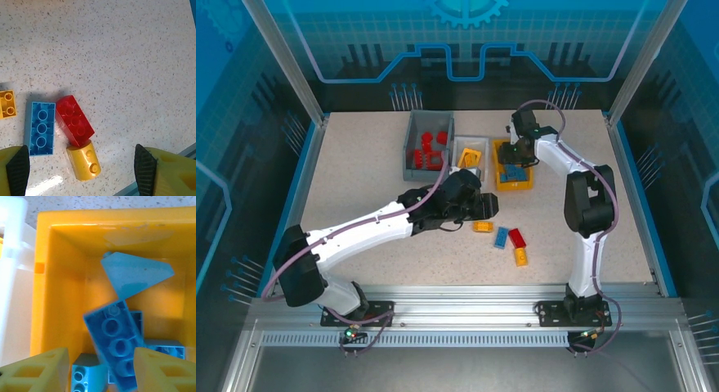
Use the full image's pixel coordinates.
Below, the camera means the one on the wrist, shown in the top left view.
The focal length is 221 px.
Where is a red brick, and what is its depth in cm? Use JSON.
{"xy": [74, 120], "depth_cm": 29.6}
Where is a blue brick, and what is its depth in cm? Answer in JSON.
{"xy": [42, 127], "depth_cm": 27.4}
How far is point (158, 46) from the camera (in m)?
0.446
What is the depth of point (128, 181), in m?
0.359
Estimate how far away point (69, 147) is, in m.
0.304
